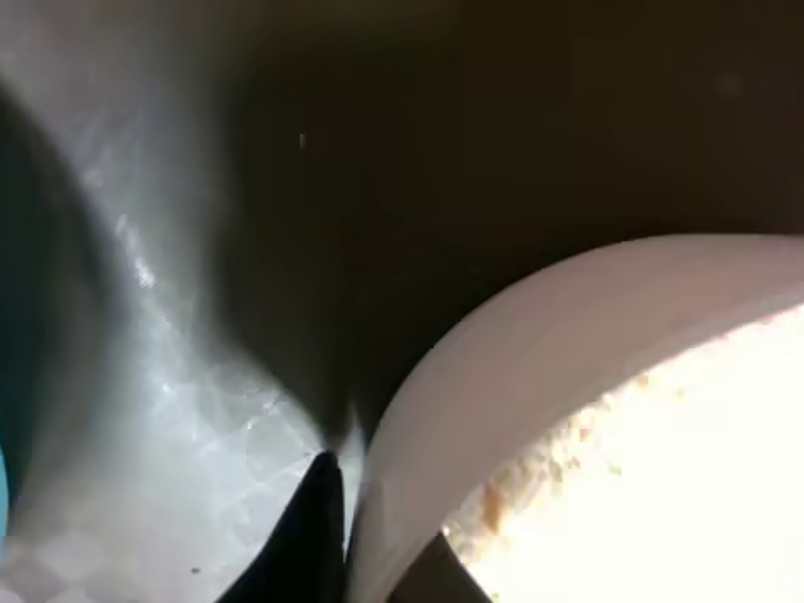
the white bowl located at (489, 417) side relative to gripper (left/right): right
